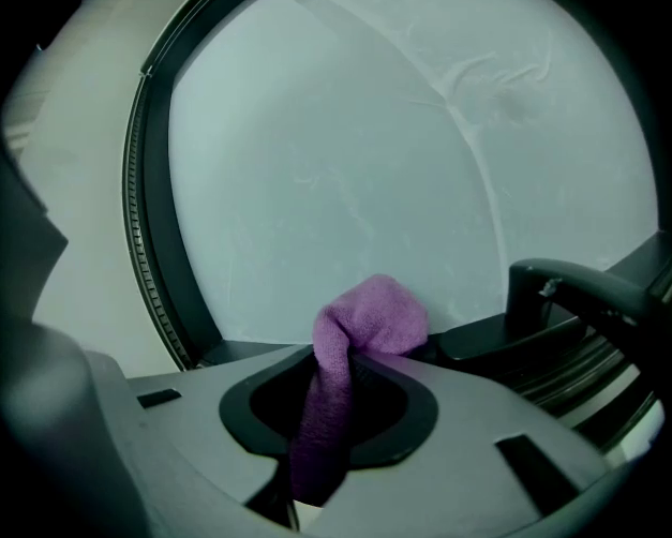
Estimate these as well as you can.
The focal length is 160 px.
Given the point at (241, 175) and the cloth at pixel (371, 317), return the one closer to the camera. cloth at pixel (371, 317)
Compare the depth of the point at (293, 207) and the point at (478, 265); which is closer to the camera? point at (478, 265)
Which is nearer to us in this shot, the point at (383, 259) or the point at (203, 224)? point at (383, 259)
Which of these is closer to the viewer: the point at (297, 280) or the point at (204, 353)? point at (297, 280)
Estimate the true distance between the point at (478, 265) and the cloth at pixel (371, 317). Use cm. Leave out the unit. 8.7
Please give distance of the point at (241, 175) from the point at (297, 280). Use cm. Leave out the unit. 12.7
